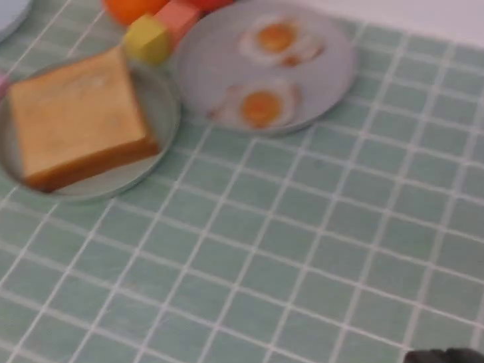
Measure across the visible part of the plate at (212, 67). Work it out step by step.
True size ≈ 18.6 cm
Edges: (178, 48), (350, 86)
Apparent size = √((350 − 178)² + (86 − 48)²) = 176 px
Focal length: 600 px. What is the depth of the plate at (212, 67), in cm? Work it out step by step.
Depth = focal length × true size / apparent size = 600 × 18.6 / 176 = 63.4 cm
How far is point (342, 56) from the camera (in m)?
0.633
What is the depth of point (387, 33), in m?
0.657
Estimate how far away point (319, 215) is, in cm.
54.5
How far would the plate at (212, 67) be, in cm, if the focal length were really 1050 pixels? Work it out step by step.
Depth = focal length × true size / apparent size = 1050 × 18.6 / 176 = 111.0 cm
